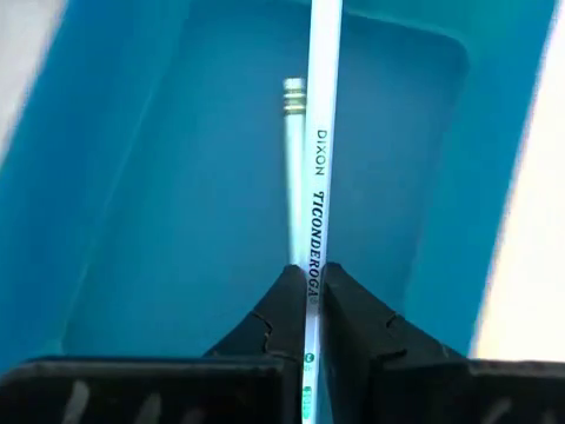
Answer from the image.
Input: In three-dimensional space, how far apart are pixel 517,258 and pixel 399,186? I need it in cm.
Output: 6.5
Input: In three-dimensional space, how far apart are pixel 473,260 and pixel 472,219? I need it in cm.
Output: 1.9
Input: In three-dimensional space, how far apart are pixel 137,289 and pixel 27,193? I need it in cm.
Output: 6.8
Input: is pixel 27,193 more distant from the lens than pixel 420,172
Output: no
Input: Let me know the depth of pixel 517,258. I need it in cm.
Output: 18.5
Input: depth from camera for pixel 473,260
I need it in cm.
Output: 13.7
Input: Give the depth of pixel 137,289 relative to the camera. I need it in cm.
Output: 19.6
